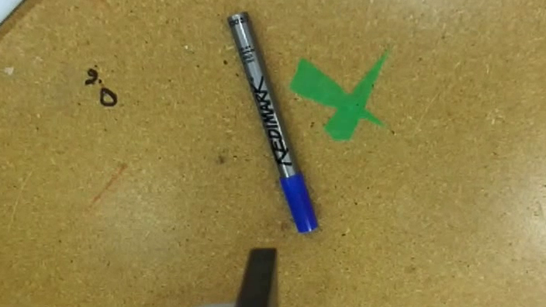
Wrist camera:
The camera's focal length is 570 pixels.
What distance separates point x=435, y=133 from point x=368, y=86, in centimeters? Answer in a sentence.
It's about 6.0 cm.

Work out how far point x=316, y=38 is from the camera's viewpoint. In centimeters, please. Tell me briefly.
Approximately 40.1 cm.

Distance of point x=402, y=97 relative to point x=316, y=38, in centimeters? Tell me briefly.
~7.3 cm

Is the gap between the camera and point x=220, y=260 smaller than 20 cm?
no

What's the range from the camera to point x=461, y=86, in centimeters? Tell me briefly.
About 39.8 cm.

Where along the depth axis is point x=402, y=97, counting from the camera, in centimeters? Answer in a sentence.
That's 40.4 cm.

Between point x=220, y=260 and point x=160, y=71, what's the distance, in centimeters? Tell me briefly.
Just about 15.0 cm.

